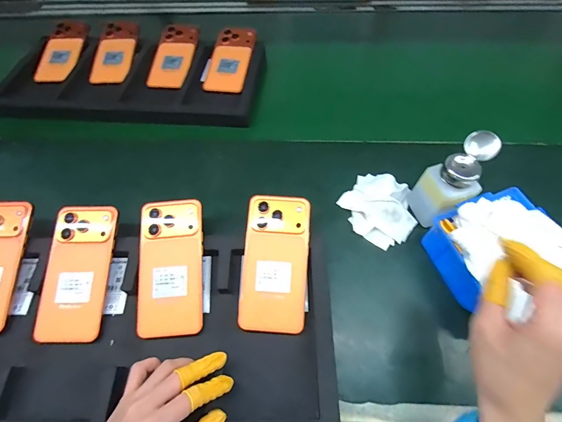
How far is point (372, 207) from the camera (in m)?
0.43
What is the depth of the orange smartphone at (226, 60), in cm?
61.5
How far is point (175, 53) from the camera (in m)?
0.63
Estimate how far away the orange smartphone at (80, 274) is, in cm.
39.5
